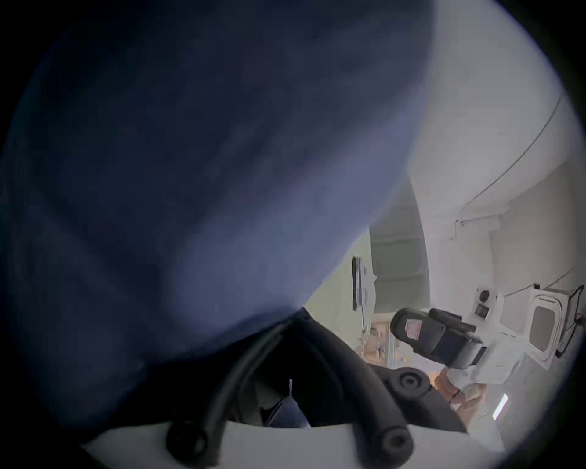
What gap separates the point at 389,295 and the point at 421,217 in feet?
1.29

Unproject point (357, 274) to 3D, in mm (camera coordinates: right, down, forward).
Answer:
(188, 116, 479)

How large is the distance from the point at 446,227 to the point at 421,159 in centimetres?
357.1

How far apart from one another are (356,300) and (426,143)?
1.57 meters

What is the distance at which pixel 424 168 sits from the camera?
4.772ft

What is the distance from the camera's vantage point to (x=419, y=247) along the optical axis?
0.65 metres

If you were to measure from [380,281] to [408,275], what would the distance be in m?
0.13

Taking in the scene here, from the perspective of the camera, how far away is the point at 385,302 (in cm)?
66.7

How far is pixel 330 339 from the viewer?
2.81 inches

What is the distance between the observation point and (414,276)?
25.07 inches

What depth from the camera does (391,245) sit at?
701 mm

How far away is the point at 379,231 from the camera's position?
72.9cm

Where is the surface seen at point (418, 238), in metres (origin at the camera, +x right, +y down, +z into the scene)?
(0.570, 0.017, 0.657)

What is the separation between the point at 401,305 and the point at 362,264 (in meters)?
0.35

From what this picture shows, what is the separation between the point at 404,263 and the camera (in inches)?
26.19

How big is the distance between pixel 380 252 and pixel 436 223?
4461 mm

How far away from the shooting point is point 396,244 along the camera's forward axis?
0.69 metres

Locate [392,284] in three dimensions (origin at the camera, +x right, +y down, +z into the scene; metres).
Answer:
(0.442, 0.217, 0.670)
